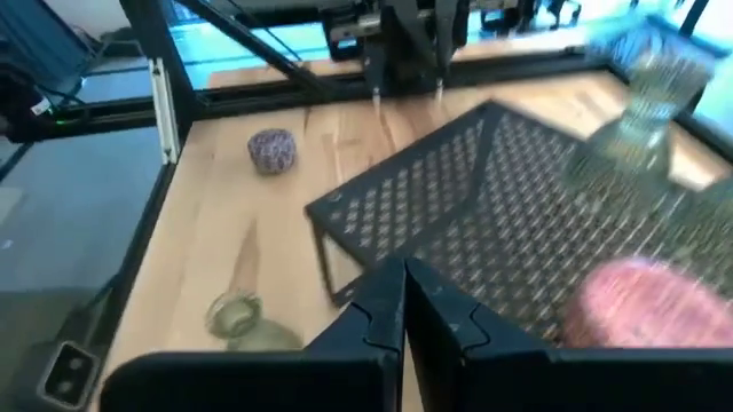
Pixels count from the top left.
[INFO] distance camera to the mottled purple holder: 489 millimetres
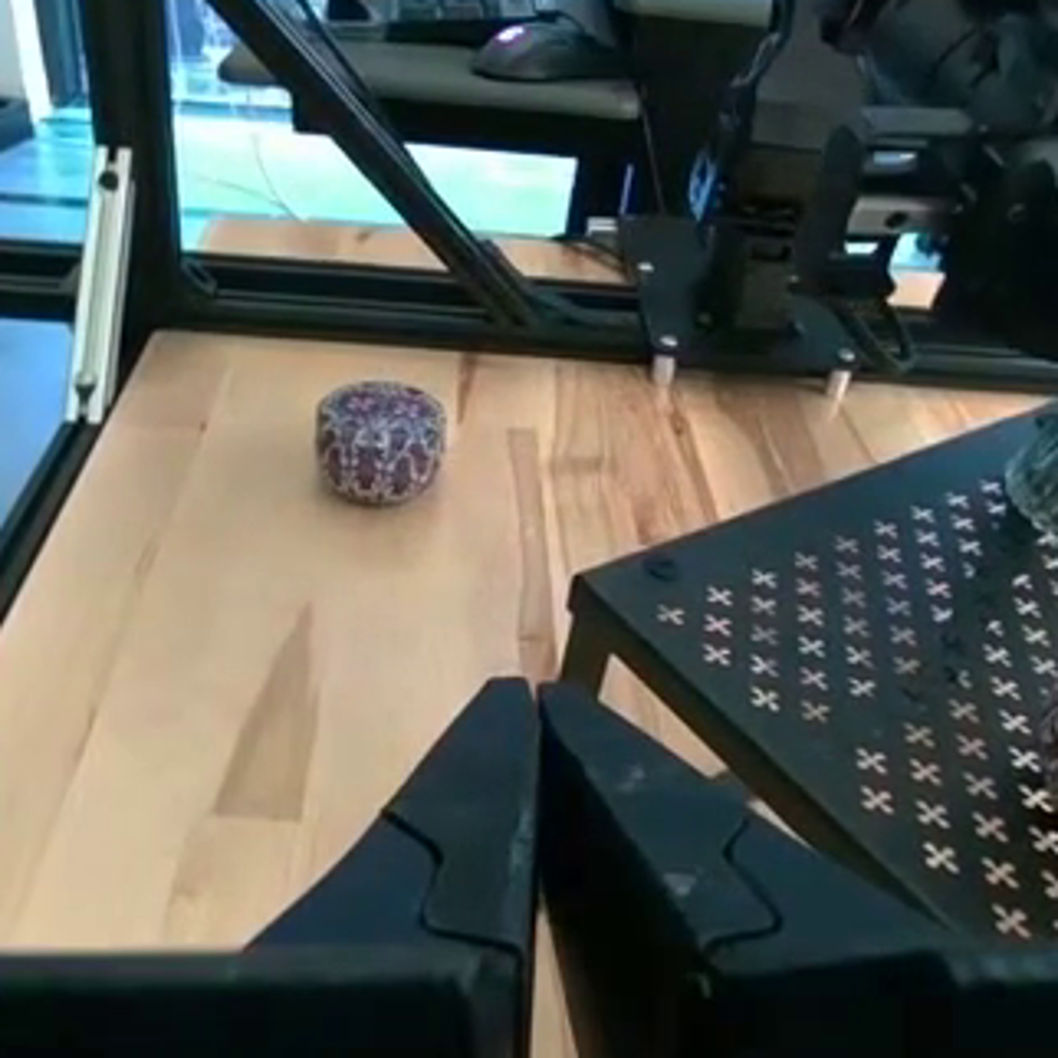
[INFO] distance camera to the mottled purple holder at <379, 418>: 503 millimetres
